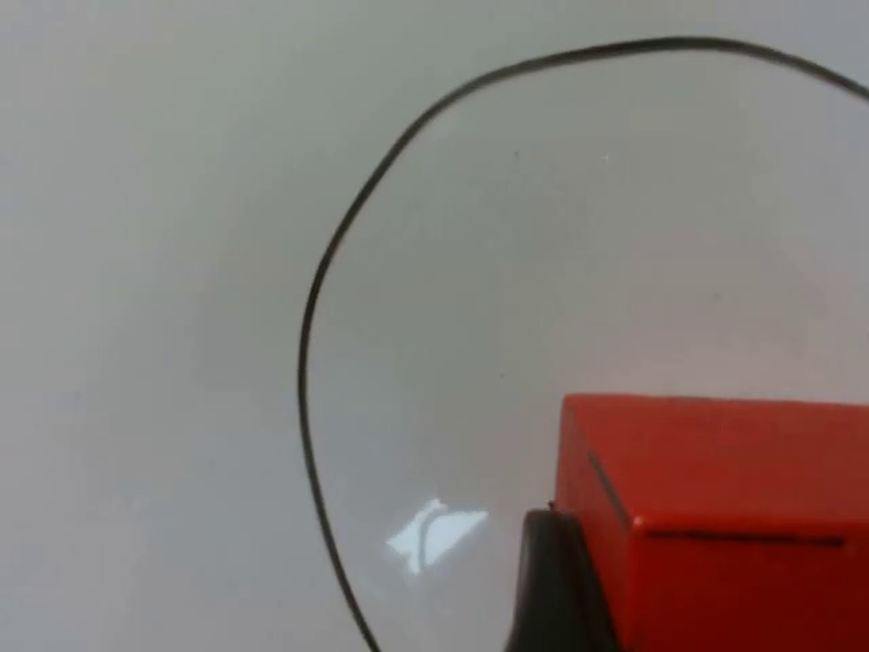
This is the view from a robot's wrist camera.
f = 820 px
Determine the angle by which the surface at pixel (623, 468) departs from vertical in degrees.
approx. 2°
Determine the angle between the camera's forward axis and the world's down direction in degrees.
approx. 10°
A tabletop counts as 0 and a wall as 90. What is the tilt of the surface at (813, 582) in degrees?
approx. 5°
